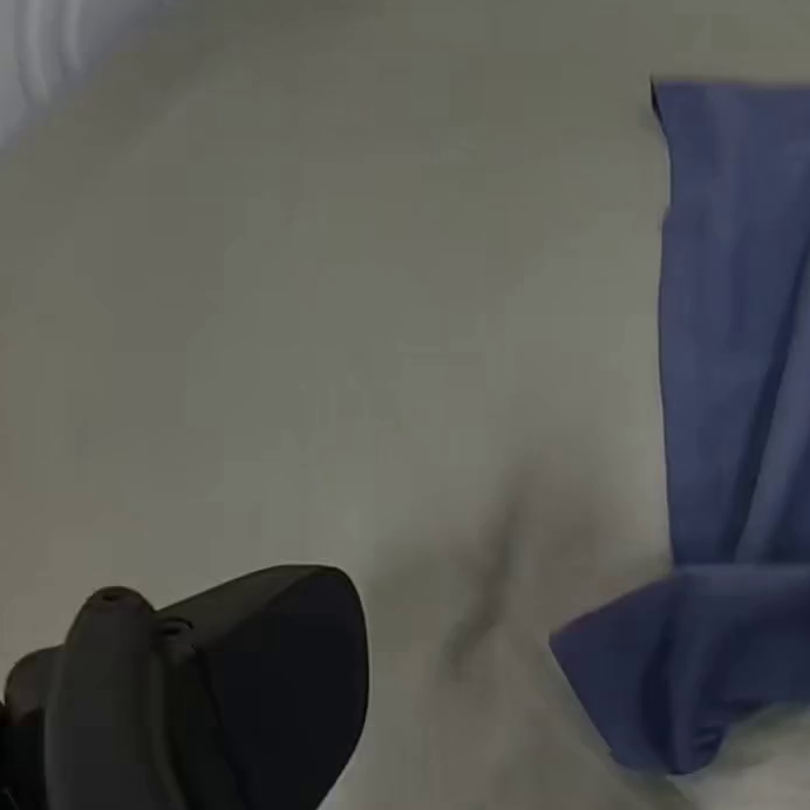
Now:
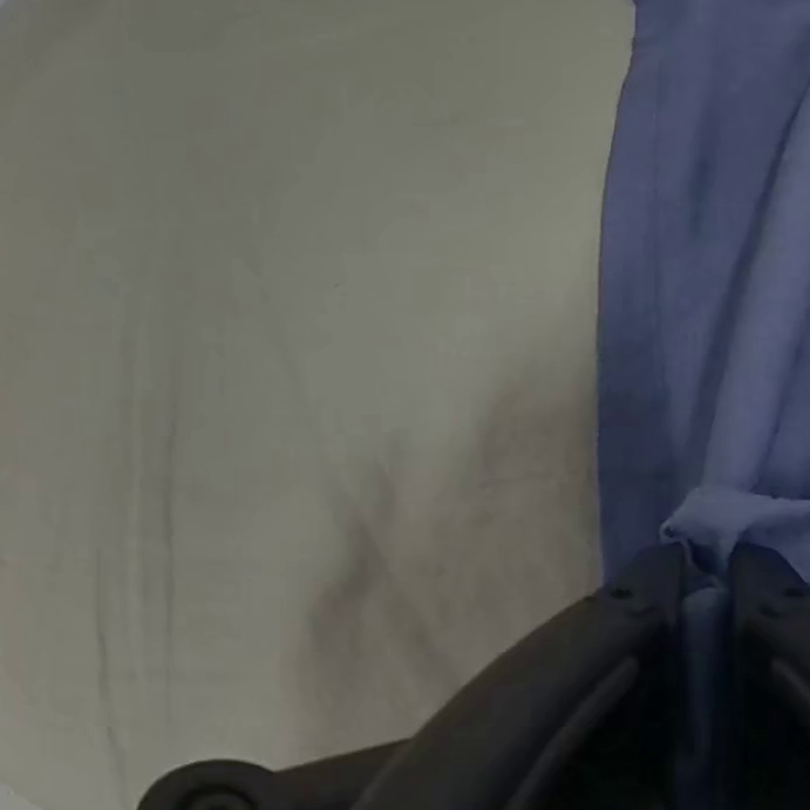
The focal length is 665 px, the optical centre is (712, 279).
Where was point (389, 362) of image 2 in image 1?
[495, 459]
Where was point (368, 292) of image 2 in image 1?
[470, 401]
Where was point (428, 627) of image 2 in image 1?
[545, 662]
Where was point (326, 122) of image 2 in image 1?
[411, 251]
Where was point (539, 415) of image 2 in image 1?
[622, 499]
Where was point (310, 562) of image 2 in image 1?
[441, 616]
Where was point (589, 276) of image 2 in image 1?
[652, 388]
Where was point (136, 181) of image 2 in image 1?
[234, 292]
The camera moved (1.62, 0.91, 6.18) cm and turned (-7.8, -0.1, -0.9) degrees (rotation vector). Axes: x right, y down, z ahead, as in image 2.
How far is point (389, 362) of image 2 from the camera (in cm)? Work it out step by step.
In image 1: (495, 459)
Lens distortion: too large to triangulate
Estimated depth ≈ 19.5 cm
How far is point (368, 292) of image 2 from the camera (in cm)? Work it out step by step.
In image 1: (470, 401)
Lens distortion: too large to triangulate
Estimated depth ≈ 21.1 cm
